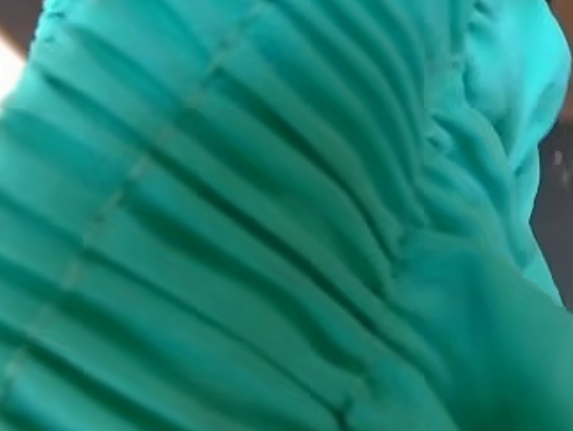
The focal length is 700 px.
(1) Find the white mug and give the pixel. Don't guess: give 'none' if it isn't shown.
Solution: none
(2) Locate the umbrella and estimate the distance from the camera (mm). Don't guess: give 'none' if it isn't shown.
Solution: none
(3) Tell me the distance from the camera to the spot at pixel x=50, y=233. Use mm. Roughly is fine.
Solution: 68
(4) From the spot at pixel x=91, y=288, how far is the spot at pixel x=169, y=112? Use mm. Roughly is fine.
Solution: 19
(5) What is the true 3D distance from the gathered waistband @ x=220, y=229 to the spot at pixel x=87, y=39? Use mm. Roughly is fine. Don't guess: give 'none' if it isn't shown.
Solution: 23
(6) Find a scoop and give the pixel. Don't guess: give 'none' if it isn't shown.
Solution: none
